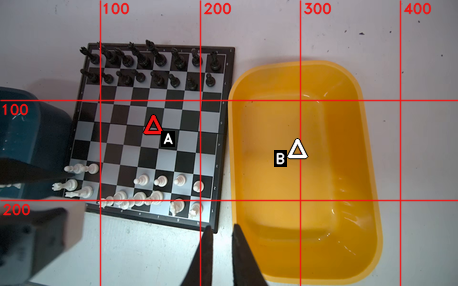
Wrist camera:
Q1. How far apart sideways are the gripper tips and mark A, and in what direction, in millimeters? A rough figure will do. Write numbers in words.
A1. Left by one hundred nine millimetres

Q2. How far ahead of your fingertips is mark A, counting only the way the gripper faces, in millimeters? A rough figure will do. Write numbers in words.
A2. One hundred ninety-six millimetres

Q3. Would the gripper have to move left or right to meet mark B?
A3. Right

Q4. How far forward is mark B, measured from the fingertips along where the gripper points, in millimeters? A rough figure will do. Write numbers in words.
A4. One hundred sixty-one millimetres

